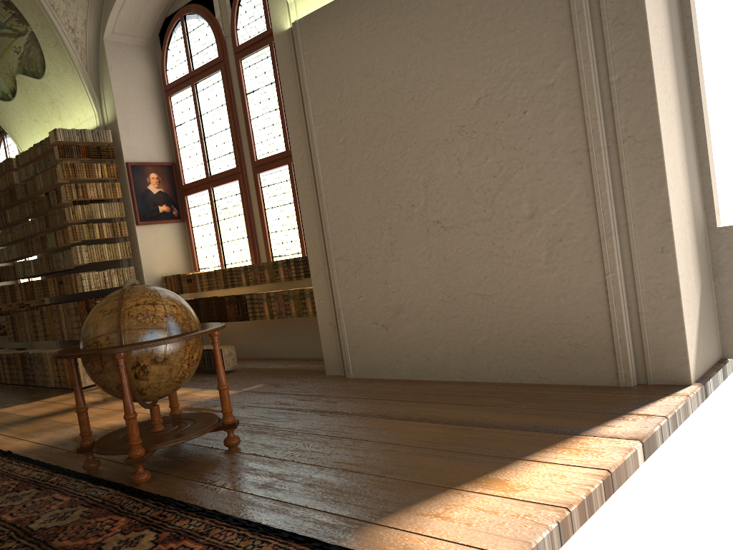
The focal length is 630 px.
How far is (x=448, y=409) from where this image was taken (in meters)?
5.21

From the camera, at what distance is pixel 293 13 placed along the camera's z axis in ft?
22.7

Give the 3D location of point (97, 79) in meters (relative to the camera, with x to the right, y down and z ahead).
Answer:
(-4.28, -3.32, 10.11)

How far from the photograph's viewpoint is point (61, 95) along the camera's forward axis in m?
10.5

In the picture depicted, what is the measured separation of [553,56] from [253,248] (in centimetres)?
558

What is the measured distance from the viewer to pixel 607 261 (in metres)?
5.04

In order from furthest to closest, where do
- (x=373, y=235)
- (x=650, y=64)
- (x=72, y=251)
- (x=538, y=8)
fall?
1. (x=72, y=251)
2. (x=373, y=235)
3. (x=538, y=8)
4. (x=650, y=64)

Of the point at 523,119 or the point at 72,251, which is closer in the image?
the point at 523,119

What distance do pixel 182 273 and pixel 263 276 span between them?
2685mm

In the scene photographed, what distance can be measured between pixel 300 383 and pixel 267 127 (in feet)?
12.5

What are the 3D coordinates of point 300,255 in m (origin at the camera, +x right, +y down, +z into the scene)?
(-0.93, -0.45, 8.89)

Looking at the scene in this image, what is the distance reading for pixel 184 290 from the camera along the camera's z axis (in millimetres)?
9830

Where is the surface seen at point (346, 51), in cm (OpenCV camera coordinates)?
(-20, -243, 653)

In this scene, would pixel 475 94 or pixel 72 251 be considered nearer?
pixel 475 94

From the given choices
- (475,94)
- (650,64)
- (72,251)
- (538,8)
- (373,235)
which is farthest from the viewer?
(72,251)

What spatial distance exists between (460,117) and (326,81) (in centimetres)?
177

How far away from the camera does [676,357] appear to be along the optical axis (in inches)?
193

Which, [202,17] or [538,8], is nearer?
[538,8]

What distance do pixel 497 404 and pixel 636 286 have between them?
1.44 meters

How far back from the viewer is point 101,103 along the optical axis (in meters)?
10.2

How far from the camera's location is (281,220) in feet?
29.7

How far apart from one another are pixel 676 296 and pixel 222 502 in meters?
3.59

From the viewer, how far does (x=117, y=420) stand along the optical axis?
6769 millimetres
